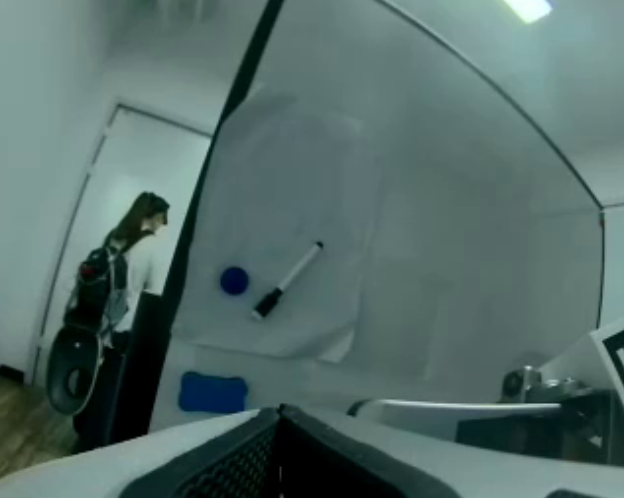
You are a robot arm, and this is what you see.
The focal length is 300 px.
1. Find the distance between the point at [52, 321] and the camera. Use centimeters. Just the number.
175.2
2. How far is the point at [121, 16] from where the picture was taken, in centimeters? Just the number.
186.5
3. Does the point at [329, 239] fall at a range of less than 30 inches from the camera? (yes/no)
Yes
